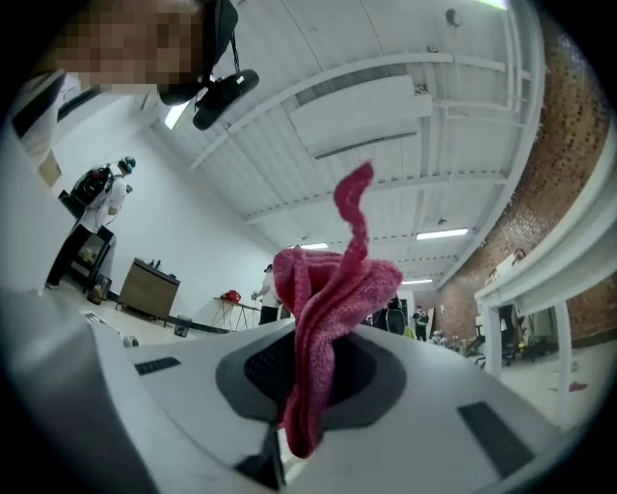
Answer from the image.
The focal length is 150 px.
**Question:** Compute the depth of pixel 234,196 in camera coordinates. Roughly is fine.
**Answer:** Pixel 234,196 sits about 305 cm away.

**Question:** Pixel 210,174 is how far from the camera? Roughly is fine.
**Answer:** Roughly 251 cm from the viewpoint.

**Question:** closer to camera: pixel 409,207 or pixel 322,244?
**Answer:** Pixel 409,207.

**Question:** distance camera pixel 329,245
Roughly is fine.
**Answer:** 425 cm.

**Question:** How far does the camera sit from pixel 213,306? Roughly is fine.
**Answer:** Estimated at 260 cm.

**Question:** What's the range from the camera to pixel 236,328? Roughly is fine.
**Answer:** Looks like 296 cm.

